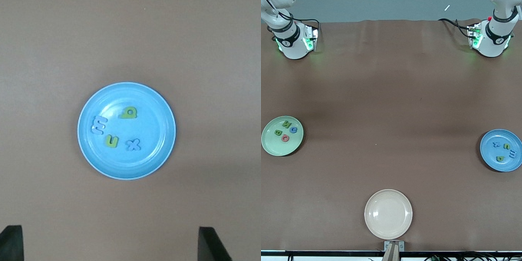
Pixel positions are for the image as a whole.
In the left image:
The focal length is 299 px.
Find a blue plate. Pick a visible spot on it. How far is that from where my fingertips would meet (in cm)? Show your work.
Where the fingertips would meet: at (110, 244), depth ≈ 16.4 cm
Blue plate: at (120, 128), depth ≈ 62.3 cm
Forward = object depth - fingertip depth = 62.3 - 16.4 = 45.9 cm
Right of the fingertips ≈ -0.8 cm
Down from the fingertips ≈ -6.8 cm
Straight-line distance = √(forward² + right² + down²) = √(45.9² + (-0.8)² + (-6.8)²) = 46.4 cm
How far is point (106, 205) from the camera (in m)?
0.642
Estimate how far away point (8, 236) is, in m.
0.136
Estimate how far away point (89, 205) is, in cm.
64.2
